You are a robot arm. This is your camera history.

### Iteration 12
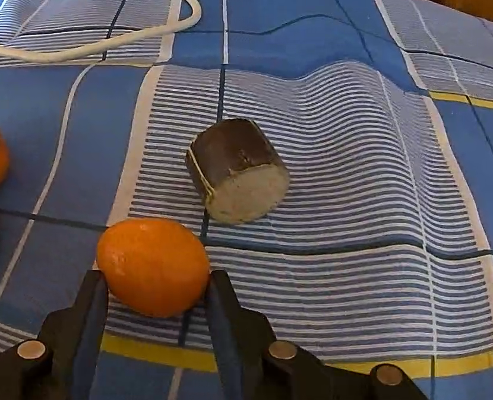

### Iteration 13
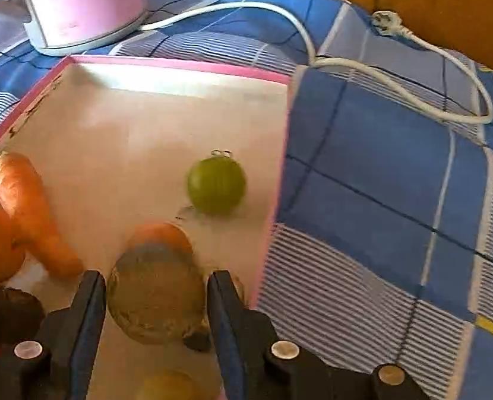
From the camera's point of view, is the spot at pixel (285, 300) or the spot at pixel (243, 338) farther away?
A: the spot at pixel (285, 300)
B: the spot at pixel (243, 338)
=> A
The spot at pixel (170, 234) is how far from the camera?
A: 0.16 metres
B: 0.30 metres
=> A
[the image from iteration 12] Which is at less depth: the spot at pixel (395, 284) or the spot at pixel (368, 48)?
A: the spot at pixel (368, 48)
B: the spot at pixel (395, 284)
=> B
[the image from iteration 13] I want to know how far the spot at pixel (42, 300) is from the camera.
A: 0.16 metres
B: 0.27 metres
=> A
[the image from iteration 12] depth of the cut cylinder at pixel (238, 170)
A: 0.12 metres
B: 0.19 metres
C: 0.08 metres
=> A
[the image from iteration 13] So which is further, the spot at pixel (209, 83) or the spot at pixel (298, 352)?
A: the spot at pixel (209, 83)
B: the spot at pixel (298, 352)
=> A
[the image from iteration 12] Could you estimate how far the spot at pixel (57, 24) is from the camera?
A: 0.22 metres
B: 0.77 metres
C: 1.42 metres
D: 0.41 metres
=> A
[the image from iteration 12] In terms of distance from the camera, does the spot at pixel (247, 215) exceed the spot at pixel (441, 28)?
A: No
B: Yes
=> A
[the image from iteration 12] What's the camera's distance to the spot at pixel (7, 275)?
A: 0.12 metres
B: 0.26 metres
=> A
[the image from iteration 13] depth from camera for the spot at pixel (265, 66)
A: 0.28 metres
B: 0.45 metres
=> A
